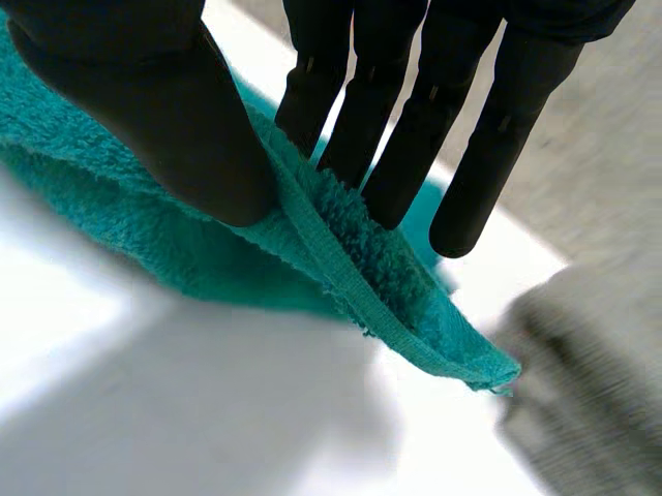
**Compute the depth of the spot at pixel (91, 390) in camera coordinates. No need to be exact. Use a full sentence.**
Measured from the camera, the spot at pixel (91, 390) is 130 mm away.

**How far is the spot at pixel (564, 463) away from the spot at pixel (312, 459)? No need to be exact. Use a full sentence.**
The straight-line distance between the spot at pixel (564, 463) and the spot at pixel (312, 459) is 134 mm.

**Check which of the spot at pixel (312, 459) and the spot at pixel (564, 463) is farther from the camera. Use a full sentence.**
For the spot at pixel (312, 459) versus the spot at pixel (564, 463), the deeper object is the spot at pixel (564, 463).

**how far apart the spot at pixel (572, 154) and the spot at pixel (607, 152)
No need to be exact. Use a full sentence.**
The spot at pixel (607, 152) lies at a distance from the spot at pixel (572, 154) of about 39 mm.

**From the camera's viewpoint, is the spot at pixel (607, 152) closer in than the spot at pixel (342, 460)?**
no

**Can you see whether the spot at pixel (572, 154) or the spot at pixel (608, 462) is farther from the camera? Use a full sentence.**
Between the spot at pixel (572, 154) and the spot at pixel (608, 462), the one lying at greater depth is the spot at pixel (572, 154).

